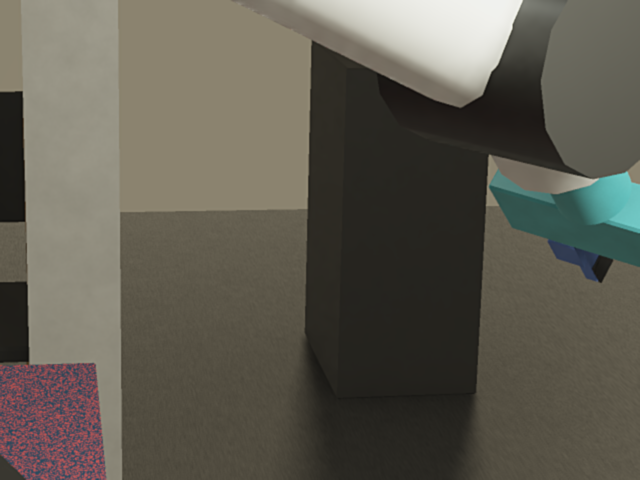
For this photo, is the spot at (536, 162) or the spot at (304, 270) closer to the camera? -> spot at (536, 162)
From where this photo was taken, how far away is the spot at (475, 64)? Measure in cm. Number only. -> 77
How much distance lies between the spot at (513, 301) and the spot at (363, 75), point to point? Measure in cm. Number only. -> 127
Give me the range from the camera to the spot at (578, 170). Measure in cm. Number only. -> 78
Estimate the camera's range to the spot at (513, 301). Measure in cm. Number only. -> 475
